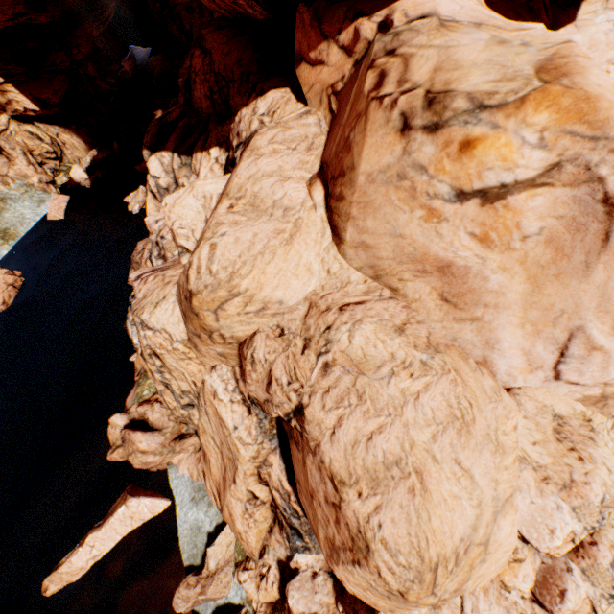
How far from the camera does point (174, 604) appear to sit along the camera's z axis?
390 inches

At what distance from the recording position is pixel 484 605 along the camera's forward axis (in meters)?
5.48

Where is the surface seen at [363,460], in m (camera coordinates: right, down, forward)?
(0.89, 2.43, 4.87)

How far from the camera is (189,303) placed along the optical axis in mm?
7289

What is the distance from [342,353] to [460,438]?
228 cm

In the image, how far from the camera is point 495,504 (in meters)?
4.55

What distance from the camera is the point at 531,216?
4984mm

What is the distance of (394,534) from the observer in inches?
171

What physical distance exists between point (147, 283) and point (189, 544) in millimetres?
9545

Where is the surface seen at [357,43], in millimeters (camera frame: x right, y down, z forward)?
(1276, -6672, 7777)

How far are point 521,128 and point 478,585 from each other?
23.6 feet

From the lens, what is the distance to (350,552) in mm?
4859

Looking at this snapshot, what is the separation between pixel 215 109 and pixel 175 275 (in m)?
11.4

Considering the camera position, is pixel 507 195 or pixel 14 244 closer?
pixel 507 195

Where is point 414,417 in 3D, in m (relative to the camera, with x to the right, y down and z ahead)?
(1.75, 1.79, 4.97)

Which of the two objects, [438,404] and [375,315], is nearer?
[438,404]

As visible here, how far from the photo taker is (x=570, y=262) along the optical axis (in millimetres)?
4906

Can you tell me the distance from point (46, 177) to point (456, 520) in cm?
3714

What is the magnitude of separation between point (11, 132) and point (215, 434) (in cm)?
3400

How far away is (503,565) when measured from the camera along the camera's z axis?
5148mm

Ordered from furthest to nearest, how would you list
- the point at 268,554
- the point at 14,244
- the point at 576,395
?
the point at 14,244
the point at 268,554
the point at 576,395

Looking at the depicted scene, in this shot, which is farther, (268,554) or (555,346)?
(268,554)

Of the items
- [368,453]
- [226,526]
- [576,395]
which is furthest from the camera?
[226,526]
